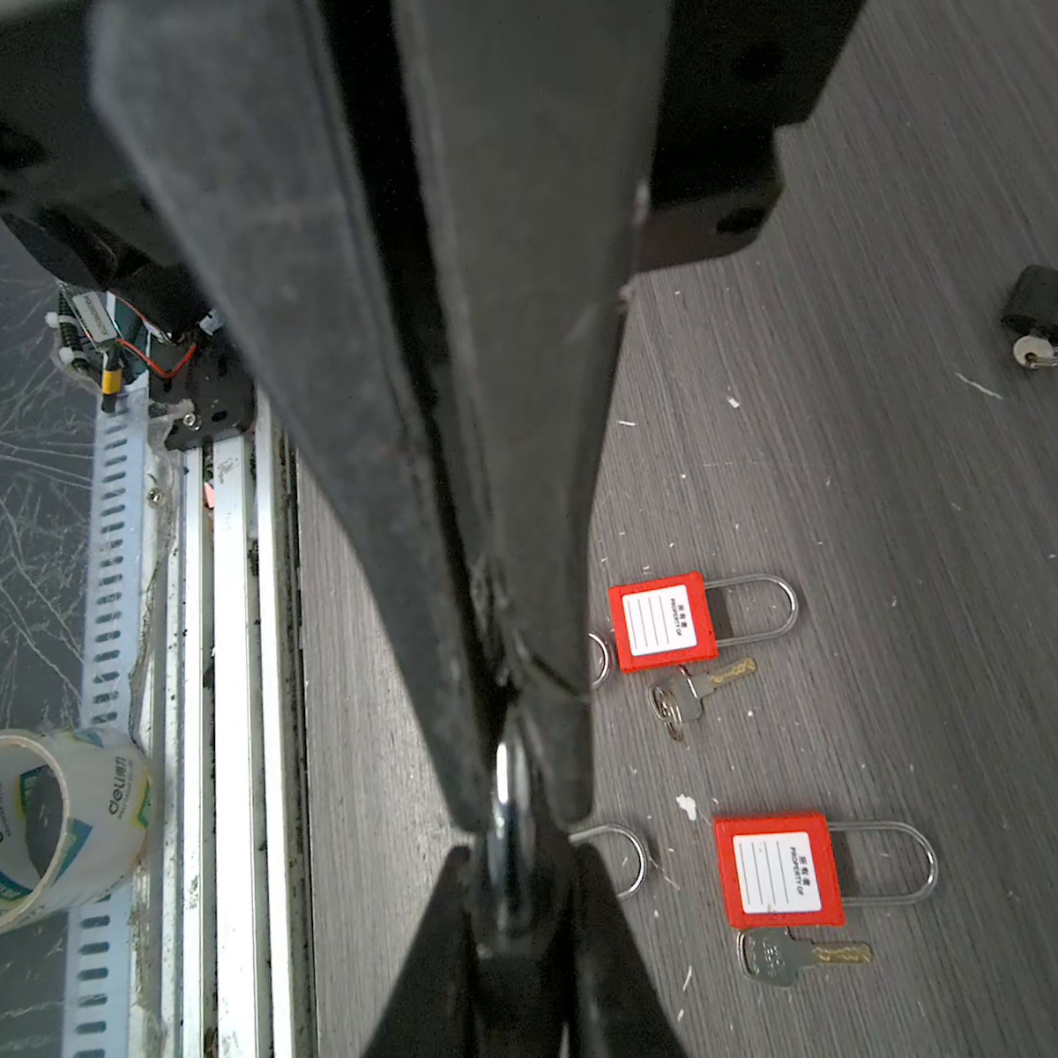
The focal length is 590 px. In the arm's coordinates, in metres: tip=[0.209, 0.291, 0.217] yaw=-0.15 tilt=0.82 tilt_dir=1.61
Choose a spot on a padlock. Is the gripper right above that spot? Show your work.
Padlock: at (1050, 299)
Where the gripper would land: (514, 872)
Error right in the image ~ 0.230 m
Error up in the image ~ 0.211 m
Image right, in the arm's axes = (cos(yaw), sin(yaw)) = (cos(-0.15), sin(-0.15)) = (0.989, -0.149)
Image up, in the arm's axes = (-sin(yaw), cos(yaw)) = (0.149, 0.989)
Move = error right * image right + error up * image up = 0.230 * (0.989, -0.149) + 0.211 * (0.149, 0.989) = (0.259, 0.174) m
New position = tip + move = (0.209, 0.291) + (0.259, 0.174) = (0.468, 0.465) m
Length of the move = sqrt(0.259**2 + 0.174**2) = 0.312 m
Lined up (within 0.02 m)? 0.312 >= 0.02, so no
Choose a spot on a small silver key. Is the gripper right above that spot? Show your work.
Small silver key: at (674, 696)
Where the gripper would land: (514, 872)
Error right in the image ~ 0.037 m
Error up in the image ~ 0.041 m
Image right, in the arm's axes = (cos(yaw), sin(yaw)) = (cos(-0.15), sin(-0.15)) = (0.989, -0.149)
Image up, in the arm's axes = (-sin(yaw), cos(yaw)) = (0.149, 0.989)
Move = error right * image right + error up * image up = 0.037 * (0.989, -0.149) + 0.041 * (0.149, 0.989) = (0.043, 0.035) m
New position = tip + move = (0.209, 0.291) + (0.043, 0.035) = (0.252, 0.326) m
Length of the move = sqrt(0.043**2 + 0.035**2) = 0.055 m
Lined up (within 0.02 m)? 0.055 >= 0.02, so no
